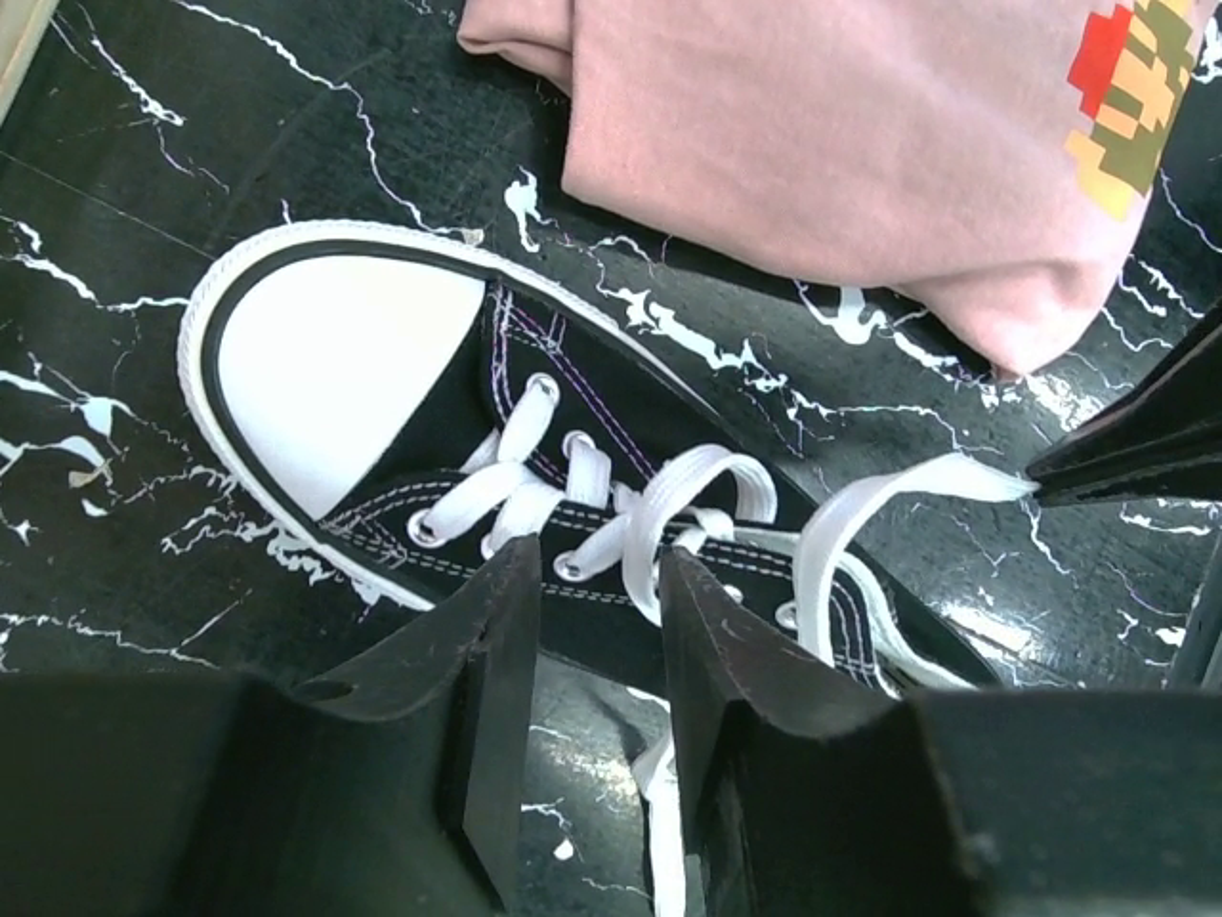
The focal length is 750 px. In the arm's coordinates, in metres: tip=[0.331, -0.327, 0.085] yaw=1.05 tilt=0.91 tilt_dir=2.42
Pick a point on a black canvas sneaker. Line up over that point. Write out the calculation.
Black canvas sneaker: pixel (632, 411)
Going straight down, the gripper lands at: (588, 554)
Error right in the picture ≈ 0.017 m
Error up in the picture ≈ 0.034 m
Picture right, in the arm's axes = (cos(yaw), sin(yaw)) = (cos(1.05), sin(1.05)) = (0.498, 0.867)
Picture up, in the arm's axes = (-sin(yaw), cos(yaw)) = (-0.867, 0.498)
Move = error right * picture right + error up * picture up = 0.017 * (0.498, 0.867) + 0.034 * (-0.867, 0.498) = (-0.021, 0.032) m
New position = tip + move = (0.331, -0.327) + (-0.021, 0.032) = (0.310, -0.295) m
Distance to move = sqrt((-0.021)^2 + 0.032^2) = 0.038 m
Lined up before the move (within 0.02 m)? 0.038 >= 0.02, so no
